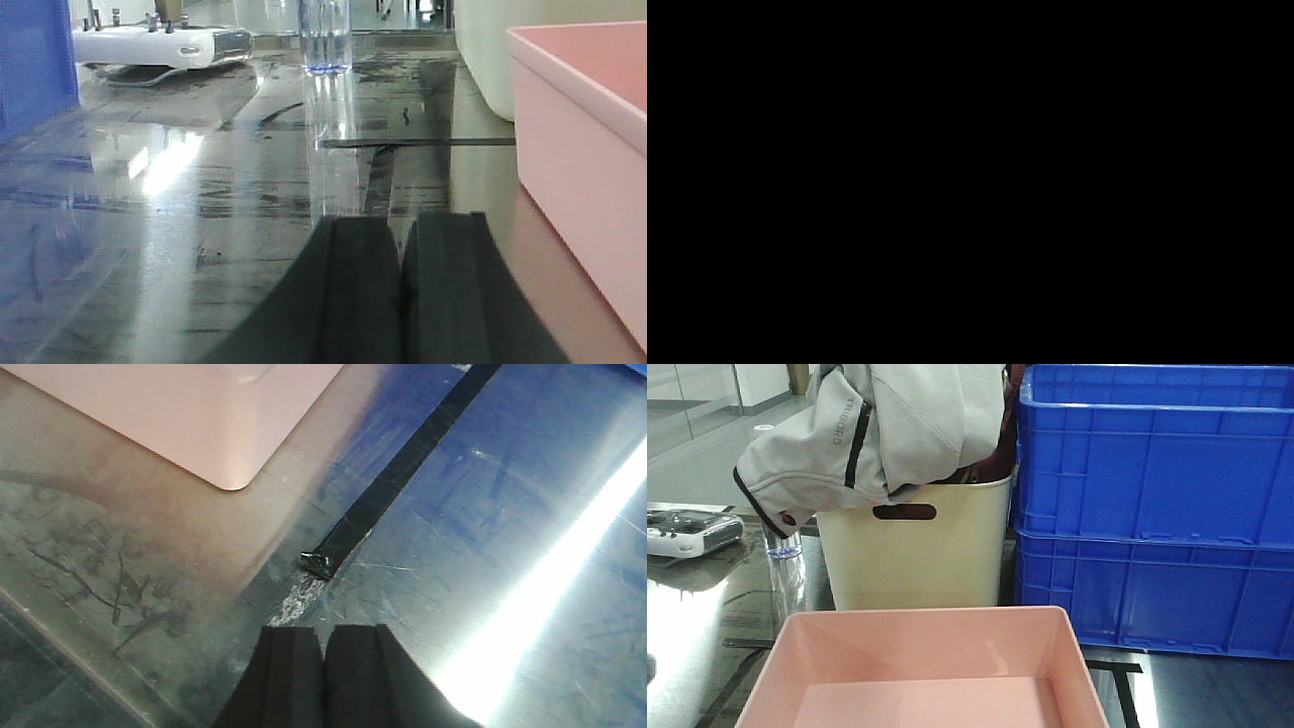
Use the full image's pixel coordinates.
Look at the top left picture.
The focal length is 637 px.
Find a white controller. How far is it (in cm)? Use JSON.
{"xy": [158, 48], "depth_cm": 65.6}
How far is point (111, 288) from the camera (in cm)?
30.6
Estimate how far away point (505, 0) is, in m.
0.496
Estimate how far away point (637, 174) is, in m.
0.239
